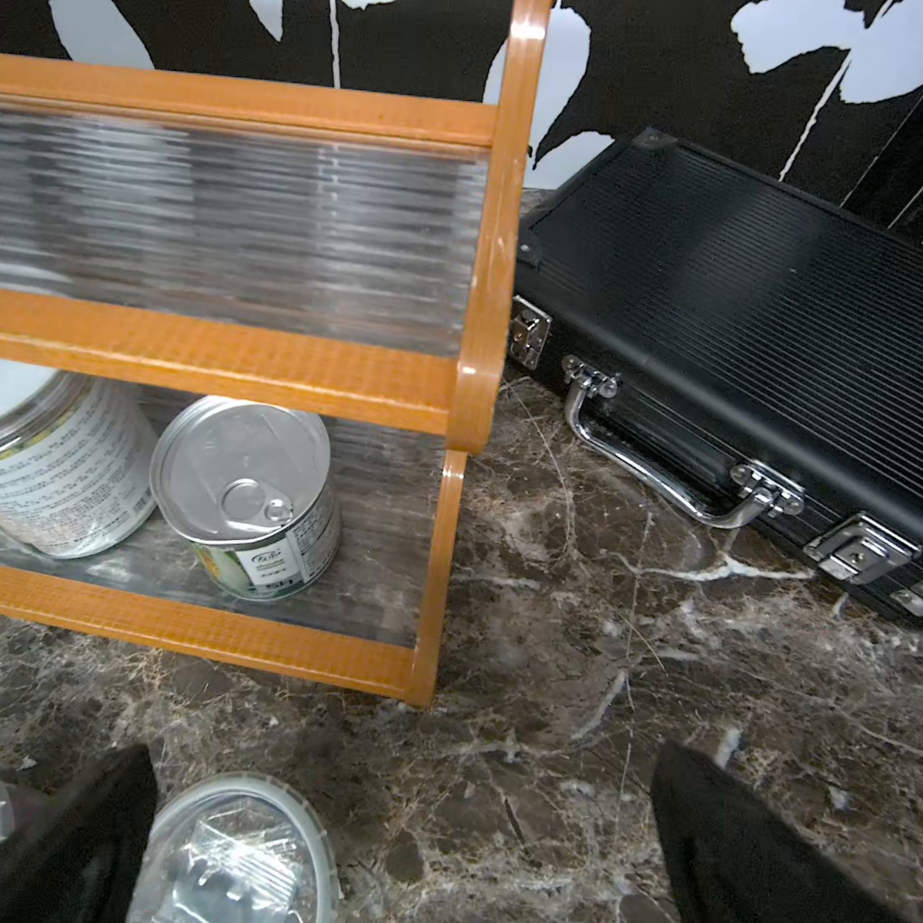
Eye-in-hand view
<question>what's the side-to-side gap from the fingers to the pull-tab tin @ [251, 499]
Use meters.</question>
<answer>About 0.060 meters to the left.</answer>
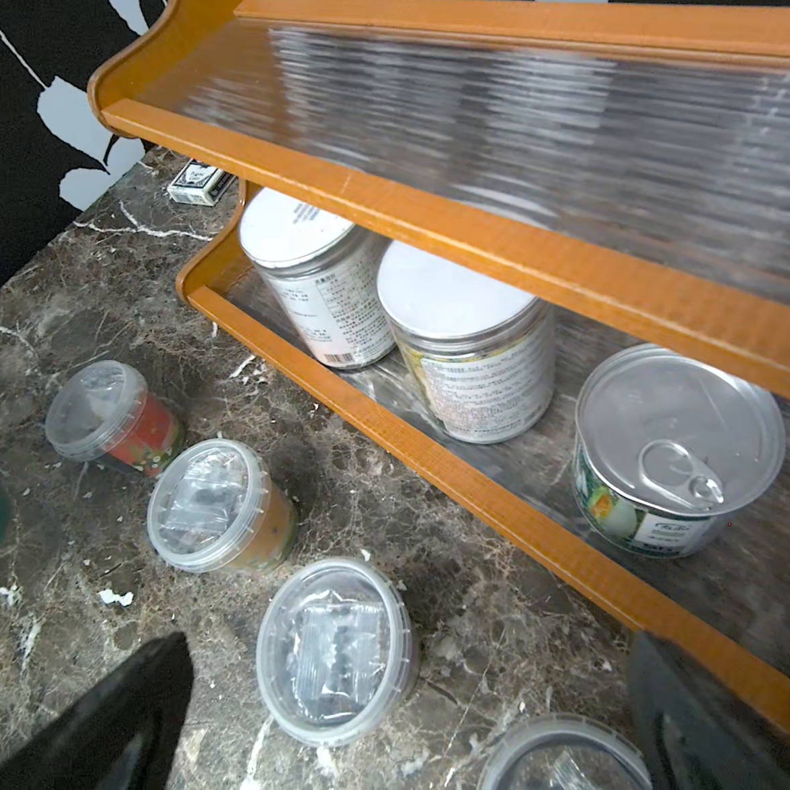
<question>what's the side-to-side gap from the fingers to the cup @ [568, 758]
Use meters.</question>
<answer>About 0.057 meters to the right.</answer>
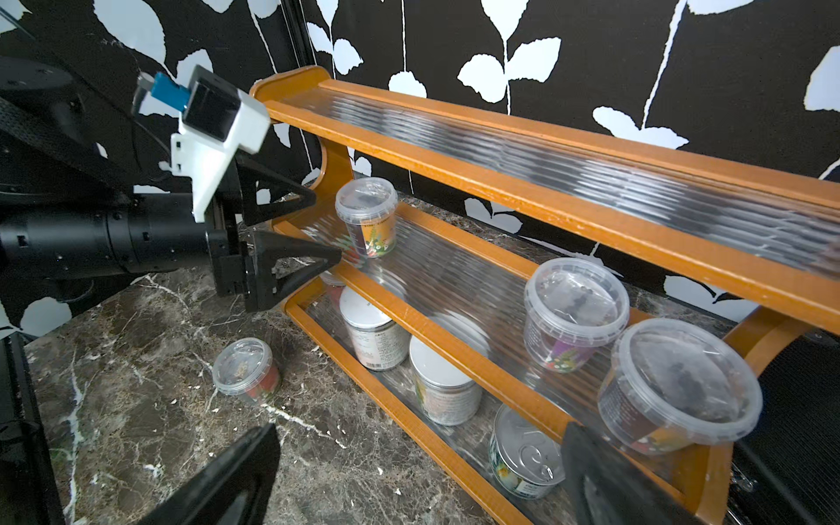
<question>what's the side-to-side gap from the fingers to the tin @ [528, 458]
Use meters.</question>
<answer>About 0.103 meters to the right.</answer>
